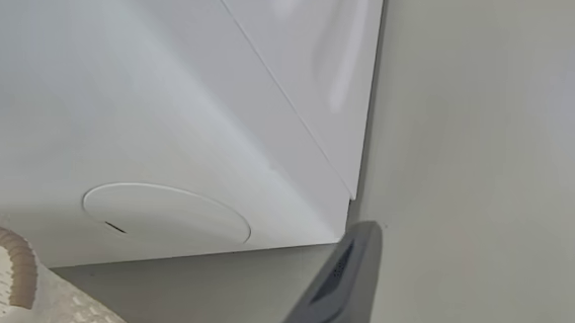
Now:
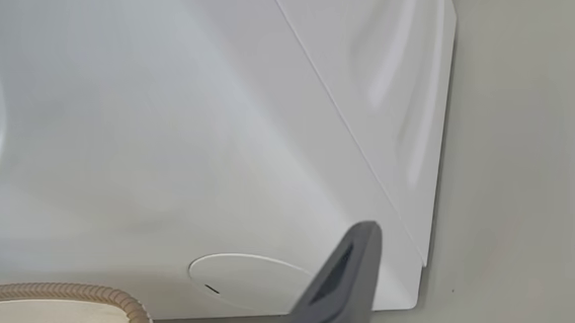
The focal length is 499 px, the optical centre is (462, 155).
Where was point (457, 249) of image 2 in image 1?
[388, 181]
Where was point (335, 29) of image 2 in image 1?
out of view
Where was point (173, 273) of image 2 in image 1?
[69, 211]
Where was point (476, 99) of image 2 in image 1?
[411, 27]
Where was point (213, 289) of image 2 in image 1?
[117, 227]
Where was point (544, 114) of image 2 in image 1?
[481, 41]
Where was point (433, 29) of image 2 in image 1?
out of view
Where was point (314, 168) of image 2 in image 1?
[201, 75]
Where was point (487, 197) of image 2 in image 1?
[421, 127]
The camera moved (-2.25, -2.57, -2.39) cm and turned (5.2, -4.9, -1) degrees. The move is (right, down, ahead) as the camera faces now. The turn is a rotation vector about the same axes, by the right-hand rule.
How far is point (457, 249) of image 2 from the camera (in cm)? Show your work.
Match in image 1: (388, 181)
Lens distortion: small
Without the rotation = (388, 181) rotated by (-5.2, 4.9, 1) degrees = (430, 225)
Shift in x = 430 − 457 = -27 px
Pixels from centre = 430 − 462 = -32 px
Depth = (focal length × move right − pixels from centre × move ahead) ÷ shift = (499 × (-2.25) − (-32) × (-2.39)) ÷ (-27) = (-1122.75 − 76.48) ÷ (-27) = -1199.23 ÷ (-27) = 44.4 cm
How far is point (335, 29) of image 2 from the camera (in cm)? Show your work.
Match in image 1: out of view, so can't triangulate
Depth by eye ≈ 30.6 cm
